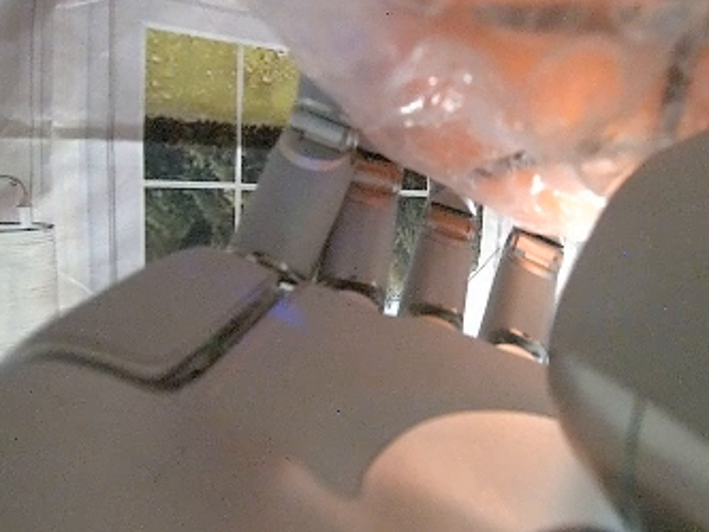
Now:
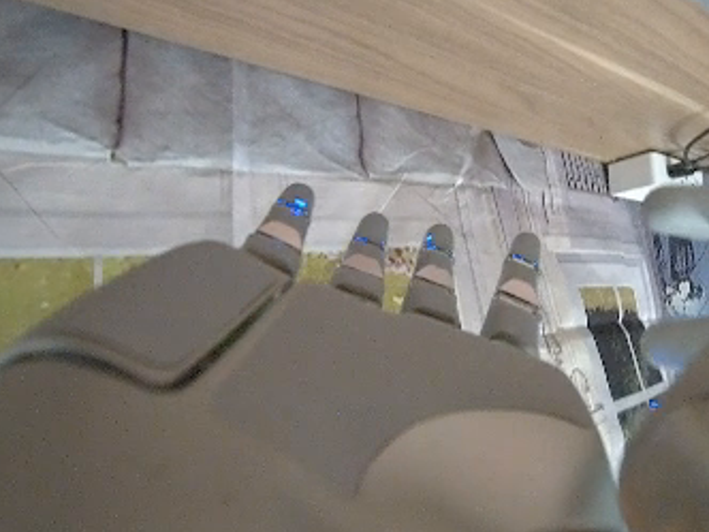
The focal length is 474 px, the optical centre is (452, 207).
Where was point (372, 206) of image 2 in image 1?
hidden
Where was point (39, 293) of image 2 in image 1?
[205, 63]
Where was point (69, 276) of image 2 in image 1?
[223, 54]
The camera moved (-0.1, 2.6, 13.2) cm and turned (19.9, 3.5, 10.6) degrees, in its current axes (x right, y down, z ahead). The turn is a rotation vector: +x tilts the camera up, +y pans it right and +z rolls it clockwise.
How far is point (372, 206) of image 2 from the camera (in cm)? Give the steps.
Same point in image 1: hidden, so can't triangulate
Depth ≈ 42.0 cm
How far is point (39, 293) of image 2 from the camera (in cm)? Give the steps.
Same point in image 1: (205, 63)
Lens distortion: small, but non-square pixels can throw off triangulation
Depth ≈ 29.0 cm
